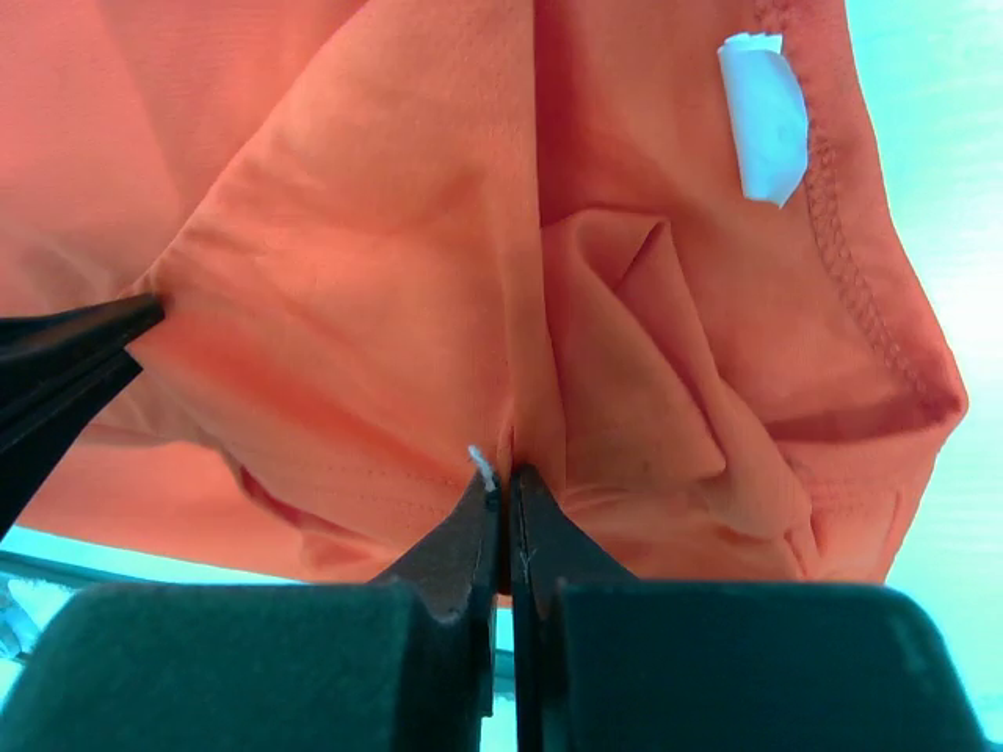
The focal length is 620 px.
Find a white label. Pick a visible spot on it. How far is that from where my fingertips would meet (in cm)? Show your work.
Where the fingertips would meet: at (496, 480), depth ≈ 14.9 cm
White label: at (764, 118), depth ≈ 12.6 cm
Ahead = object depth - fingertip depth = 12.6 - 14.9 = -2.3 cm
Right of the fingertips ≈ 5.5 cm
Down from the fingertips ≈ -7.8 cm
Total distance = √(ahead² + right² + down²) = √((-2.3)² + 5.5² + (-7.8)²) = 9.8 cm
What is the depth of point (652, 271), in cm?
14.8
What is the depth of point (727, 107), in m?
0.132
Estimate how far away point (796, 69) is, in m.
0.124
